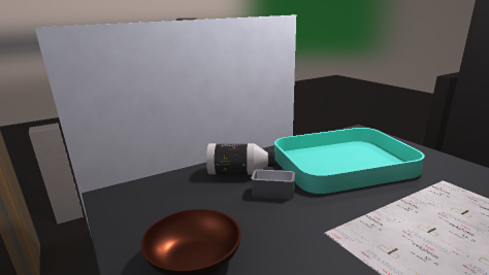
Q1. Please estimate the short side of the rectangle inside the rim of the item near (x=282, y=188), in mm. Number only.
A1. 33

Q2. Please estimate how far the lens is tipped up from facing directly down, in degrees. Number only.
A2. 70

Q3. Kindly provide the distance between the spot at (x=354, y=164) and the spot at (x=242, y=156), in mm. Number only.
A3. 241

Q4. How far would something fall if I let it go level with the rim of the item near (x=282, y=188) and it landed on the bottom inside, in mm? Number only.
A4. 30

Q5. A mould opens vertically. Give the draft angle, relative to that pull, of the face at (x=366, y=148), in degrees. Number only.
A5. 90

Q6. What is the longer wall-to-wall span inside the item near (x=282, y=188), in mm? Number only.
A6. 66

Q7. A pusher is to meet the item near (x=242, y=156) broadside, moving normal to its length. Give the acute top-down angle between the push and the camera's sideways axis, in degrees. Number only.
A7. 85

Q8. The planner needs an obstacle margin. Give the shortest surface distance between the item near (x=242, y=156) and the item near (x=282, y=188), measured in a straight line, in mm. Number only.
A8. 24

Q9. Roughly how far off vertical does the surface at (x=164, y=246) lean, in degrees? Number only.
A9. 54

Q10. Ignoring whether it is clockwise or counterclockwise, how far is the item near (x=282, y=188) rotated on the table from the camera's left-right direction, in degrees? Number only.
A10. 10

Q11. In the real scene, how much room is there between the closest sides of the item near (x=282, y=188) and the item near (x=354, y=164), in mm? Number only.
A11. 13

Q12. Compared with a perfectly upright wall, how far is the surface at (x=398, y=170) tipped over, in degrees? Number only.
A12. 0

